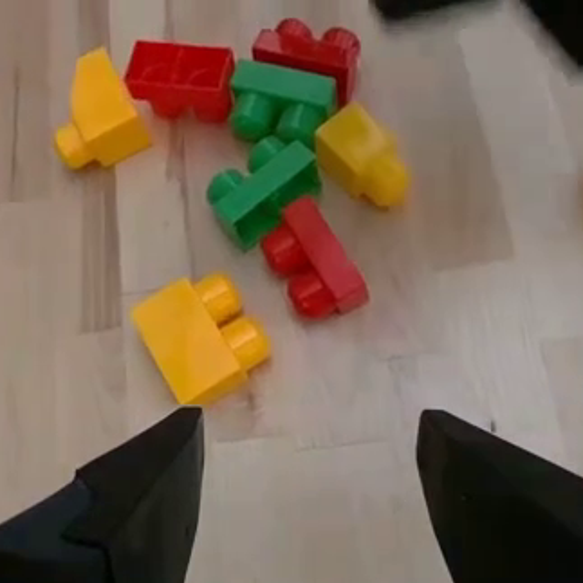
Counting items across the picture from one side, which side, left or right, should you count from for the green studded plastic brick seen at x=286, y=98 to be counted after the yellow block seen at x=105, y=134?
left
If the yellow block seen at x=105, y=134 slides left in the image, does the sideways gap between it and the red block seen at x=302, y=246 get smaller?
no
